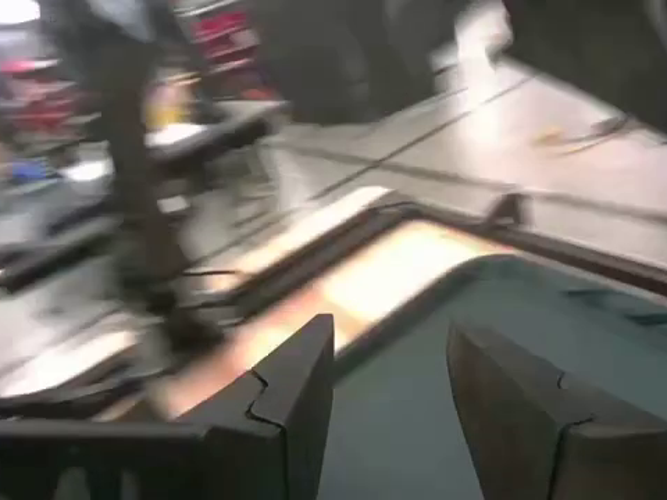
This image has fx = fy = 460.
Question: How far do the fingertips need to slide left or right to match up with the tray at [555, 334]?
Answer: right: 0.181m

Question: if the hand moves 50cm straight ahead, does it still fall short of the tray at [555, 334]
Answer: no

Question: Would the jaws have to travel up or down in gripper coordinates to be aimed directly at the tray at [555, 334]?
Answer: down

